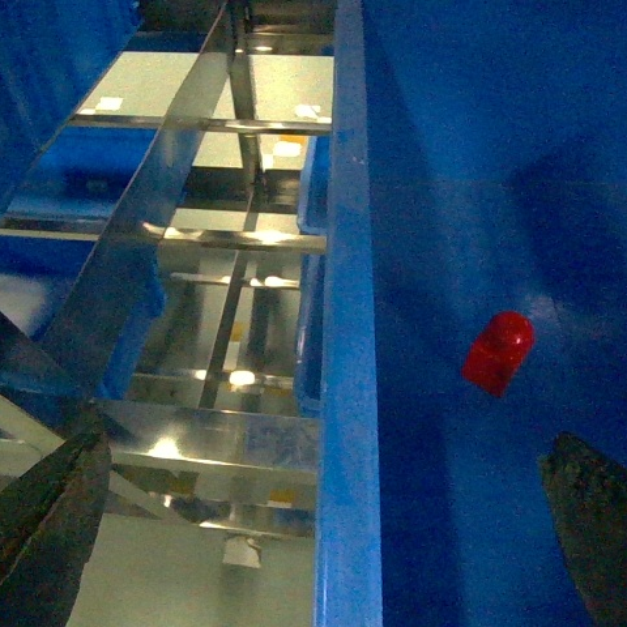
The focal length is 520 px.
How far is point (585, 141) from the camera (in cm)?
46.6
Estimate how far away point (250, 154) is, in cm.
104.9
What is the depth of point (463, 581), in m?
0.288
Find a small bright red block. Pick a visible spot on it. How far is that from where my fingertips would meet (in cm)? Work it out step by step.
Where the fingertips would meet: at (326, 444), depth ≈ 10.1 cm
Small bright red block: at (503, 345), depth ≈ 32.7 cm
Forward = object depth - fingertip depth = 32.7 - 10.1 = 22.6 cm
Right of the fingertips ≈ 13.1 cm
Down from the fingertips ≈ -1.1 cm
Total distance = √(forward² + right² + down²) = √(22.6² + 13.1² + (-1.1)²) = 26.1 cm
